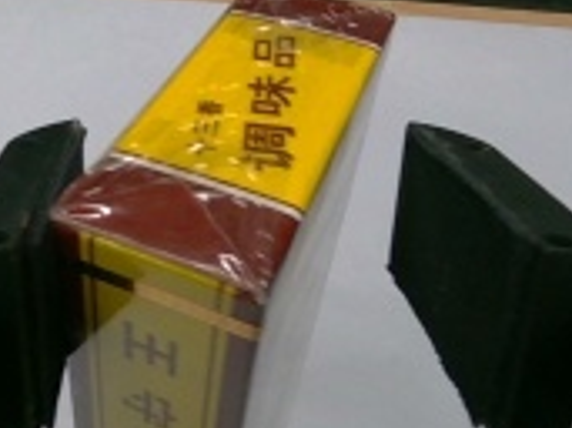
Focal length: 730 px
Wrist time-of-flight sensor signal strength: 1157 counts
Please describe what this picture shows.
The picture shows a yellow and dark red box with Chinese characters, wrapped in clear plastic, standing on a pale surface between the dark jaws of a gripper.

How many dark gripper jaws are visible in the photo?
There are two dark gripper jaws visible.

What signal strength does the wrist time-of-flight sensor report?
The sensor reports a signal strength of 1157 counts.

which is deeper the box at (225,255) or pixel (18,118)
Pixel (18,118).

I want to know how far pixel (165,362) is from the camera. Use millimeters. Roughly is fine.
82 mm.

